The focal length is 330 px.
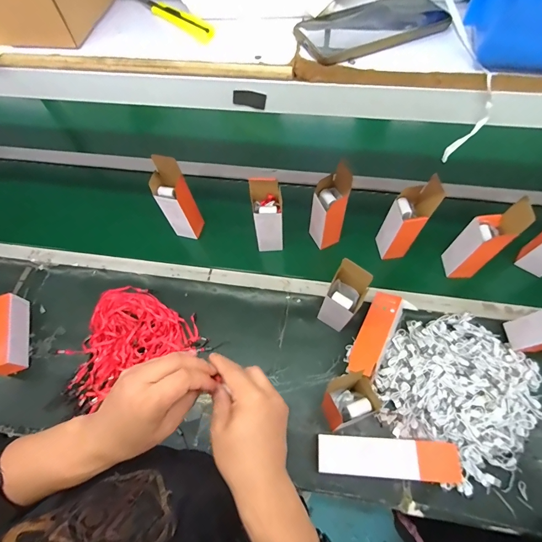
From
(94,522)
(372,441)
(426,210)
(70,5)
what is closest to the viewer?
(94,522)

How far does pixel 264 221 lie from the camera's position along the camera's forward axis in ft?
2.49

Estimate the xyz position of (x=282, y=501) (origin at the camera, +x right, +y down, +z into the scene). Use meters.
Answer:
(0.011, 0.215, 0.304)

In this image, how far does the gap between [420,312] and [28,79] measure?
830 mm

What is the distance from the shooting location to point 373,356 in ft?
2.13

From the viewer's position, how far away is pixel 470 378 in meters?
0.65

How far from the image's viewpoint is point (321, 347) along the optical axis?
764 millimetres

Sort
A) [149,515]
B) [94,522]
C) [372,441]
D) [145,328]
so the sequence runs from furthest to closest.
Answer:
[145,328] > [372,441] > [149,515] > [94,522]

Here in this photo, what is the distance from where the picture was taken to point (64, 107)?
1.13 metres

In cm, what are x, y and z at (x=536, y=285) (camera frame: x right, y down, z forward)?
(85.7, 4.5, 105.4)

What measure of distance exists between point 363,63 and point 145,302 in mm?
682

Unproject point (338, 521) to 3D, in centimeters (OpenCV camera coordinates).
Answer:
(24.7, 91.7, 119.3)

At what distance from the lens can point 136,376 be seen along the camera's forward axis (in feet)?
1.09

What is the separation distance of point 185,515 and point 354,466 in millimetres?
378

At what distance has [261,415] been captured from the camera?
321 mm

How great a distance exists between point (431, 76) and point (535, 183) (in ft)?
2.94

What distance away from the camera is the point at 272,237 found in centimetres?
82.3

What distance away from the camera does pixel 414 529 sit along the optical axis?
86.9 cm

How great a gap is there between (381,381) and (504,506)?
29.3 centimetres

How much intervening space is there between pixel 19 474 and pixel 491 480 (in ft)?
2.52

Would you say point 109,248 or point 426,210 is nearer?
point 426,210

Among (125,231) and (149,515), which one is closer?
(149,515)

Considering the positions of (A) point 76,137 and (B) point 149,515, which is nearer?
(B) point 149,515
